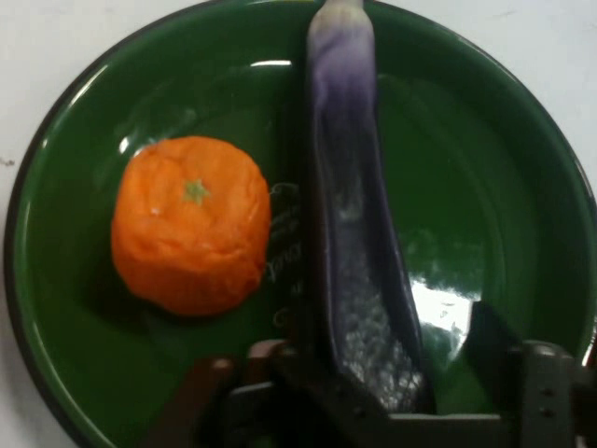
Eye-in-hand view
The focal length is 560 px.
Can you measure point (260, 137) to the eggplant at (351, 242) in cm? A rough figure will do. Spell it out.
Answer:
Eight centimetres
What's the distance from my viewpoint to the eggplant at (351, 242) in cm? A rough figure will do. Spell it out.
Answer:
Twenty centimetres
ok so point (397, 308) and point (485, 279), which one is further away from the camera in this shot
Answer:
Point (485, 279)
Compare point (407, 29) with point (238, 198): which one is closer to the camera?
Answer:
Point (238, 198)
quick q: point (260, 137) farther from cam than point (171, 370)? Answer yes or no.
Answer:
Yes
Depth of point (357, 176) from the viewer in cm? A rough figure will do. Spell it out.
Answer:
Twenty-one centimetres
